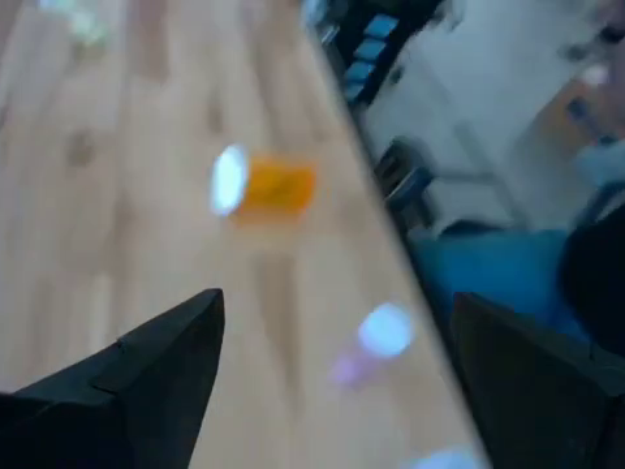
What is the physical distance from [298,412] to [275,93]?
32.3 centimetres

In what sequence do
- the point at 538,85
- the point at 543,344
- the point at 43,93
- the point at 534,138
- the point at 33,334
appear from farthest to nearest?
the point at 538,85 → the point at 534,138 → the point at 43,93 → the point at 33,334 → the point at 543,344

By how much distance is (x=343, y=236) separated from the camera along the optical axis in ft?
1.163

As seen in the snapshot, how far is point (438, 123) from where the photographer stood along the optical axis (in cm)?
216.9

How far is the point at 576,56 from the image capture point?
12.359 ft

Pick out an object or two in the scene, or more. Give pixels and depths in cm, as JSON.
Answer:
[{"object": "pale bottle", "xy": [374, 341], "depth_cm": 23.1}, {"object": "orange bottle", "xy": [264, 185], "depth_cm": 31.7}]

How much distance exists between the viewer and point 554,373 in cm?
7.1

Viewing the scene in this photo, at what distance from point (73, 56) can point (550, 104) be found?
2.928 m

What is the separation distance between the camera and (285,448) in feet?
0.775

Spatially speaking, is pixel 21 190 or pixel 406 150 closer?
pixel 21 190

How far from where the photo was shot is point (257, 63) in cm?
46.9

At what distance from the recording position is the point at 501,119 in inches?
97.27

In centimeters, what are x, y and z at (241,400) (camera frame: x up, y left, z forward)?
(-9.7, 4.1, 24.4)

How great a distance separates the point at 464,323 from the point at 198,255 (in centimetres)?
22.4

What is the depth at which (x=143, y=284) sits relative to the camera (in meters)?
0.265

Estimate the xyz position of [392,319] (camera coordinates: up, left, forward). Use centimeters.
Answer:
(-4.8, -4.5, 23.9)

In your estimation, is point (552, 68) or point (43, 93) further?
point (552, 68)

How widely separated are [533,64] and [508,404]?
12.624ft
